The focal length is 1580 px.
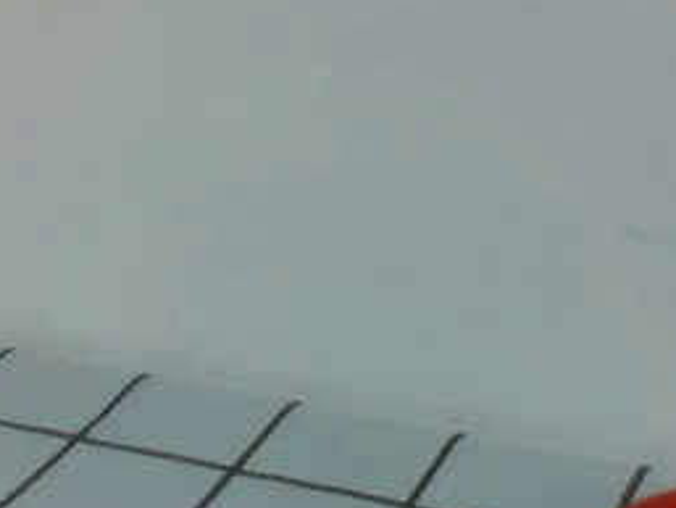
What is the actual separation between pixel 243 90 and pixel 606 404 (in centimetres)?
11.7

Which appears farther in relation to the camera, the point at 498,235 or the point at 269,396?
the point at 269,396

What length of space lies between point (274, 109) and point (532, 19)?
0.231 feet

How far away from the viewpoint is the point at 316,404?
0.425 m

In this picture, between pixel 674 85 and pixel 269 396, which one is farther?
pixel 269 396

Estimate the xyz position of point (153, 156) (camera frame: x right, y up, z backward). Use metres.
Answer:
(-0.048, 0.025, -0.414)

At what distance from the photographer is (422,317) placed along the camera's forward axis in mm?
399

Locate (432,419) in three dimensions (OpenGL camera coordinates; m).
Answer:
(0.025, -0.043, -0.410)

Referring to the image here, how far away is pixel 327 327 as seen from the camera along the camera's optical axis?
0.413 metres

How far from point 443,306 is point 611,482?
5.9cm

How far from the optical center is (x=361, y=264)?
1.312 ft

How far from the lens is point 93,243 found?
435 mm

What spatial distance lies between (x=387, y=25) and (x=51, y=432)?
144mm

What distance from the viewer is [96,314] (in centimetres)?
44.5

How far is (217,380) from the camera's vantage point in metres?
0.437

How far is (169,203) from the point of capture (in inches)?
16.46

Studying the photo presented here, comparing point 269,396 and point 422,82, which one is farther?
point 269,396

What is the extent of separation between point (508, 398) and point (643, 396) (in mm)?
34

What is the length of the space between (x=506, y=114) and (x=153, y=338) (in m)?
0.128

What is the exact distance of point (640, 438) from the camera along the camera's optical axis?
1.266 feet

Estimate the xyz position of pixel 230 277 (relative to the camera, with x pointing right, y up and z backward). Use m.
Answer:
(-0.028, -0.006, -0.420)
